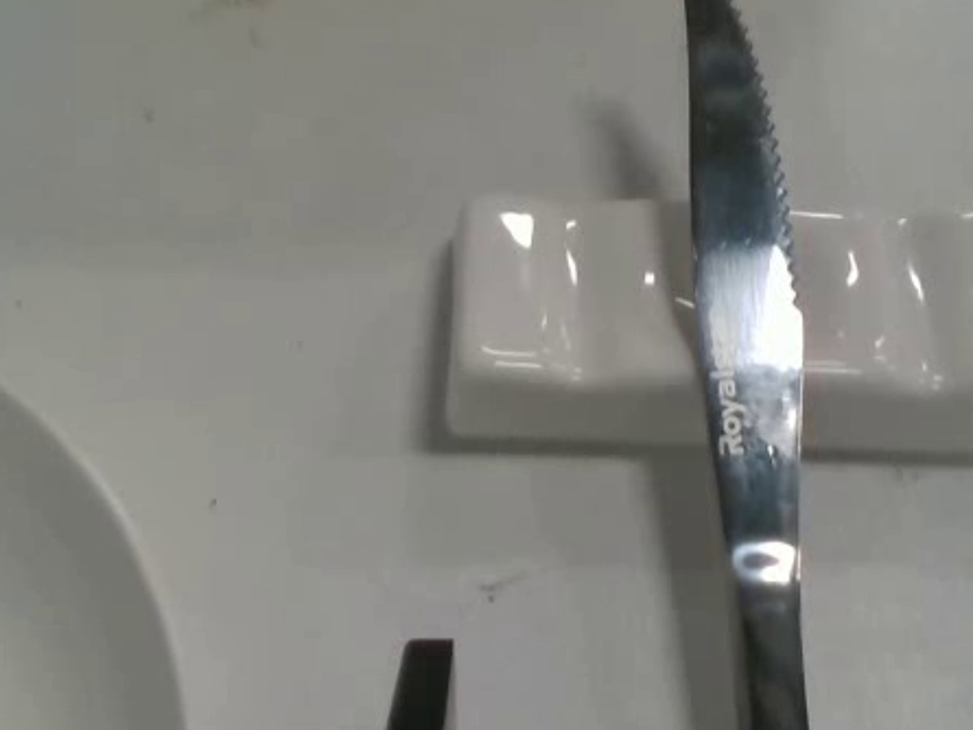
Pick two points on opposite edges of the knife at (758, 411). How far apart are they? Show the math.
Real span: about 1.5 cm
Edge pixels: (710, 416), (799, 408)
Span in pixels = sqrt((799 - 710)^2 + (416 - 408)^2) = 89 px
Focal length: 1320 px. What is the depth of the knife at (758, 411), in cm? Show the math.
Distance = focal length * real span / span in pixels = 1320 * 1.5 / 89 = 22.2 cm
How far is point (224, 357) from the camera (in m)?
0.247
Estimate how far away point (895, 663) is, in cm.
22.9
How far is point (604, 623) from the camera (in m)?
0.230
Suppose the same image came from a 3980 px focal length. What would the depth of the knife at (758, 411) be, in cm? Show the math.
Distance = focal length * real span / span in pixels = 3980 * 1.5 / 89 = 67.1 cm
